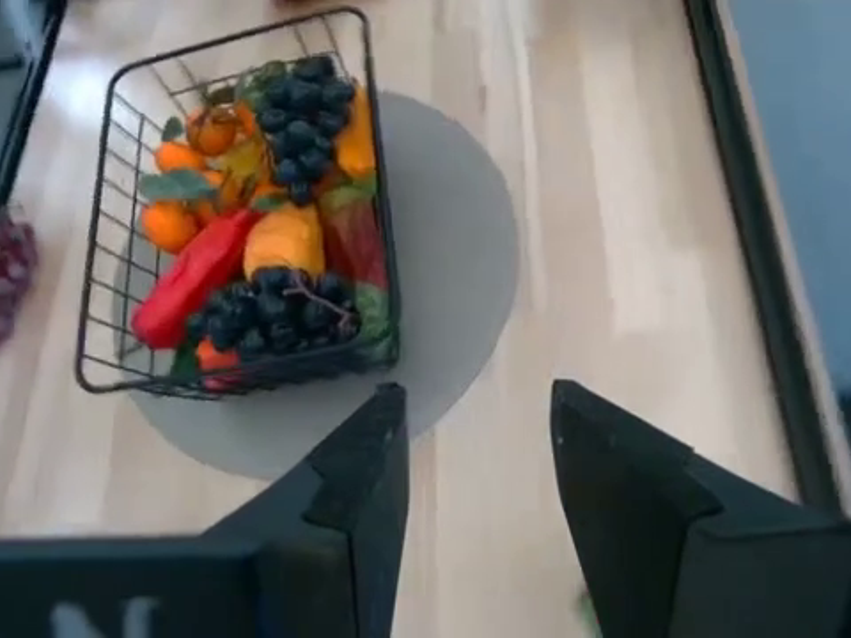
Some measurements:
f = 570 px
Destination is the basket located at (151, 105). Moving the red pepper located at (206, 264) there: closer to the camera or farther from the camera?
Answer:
farther
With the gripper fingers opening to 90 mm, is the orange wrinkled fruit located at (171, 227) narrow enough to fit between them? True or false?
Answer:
true
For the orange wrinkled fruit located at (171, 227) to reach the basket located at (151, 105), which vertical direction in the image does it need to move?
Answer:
up
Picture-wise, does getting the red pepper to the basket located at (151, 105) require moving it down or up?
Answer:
up
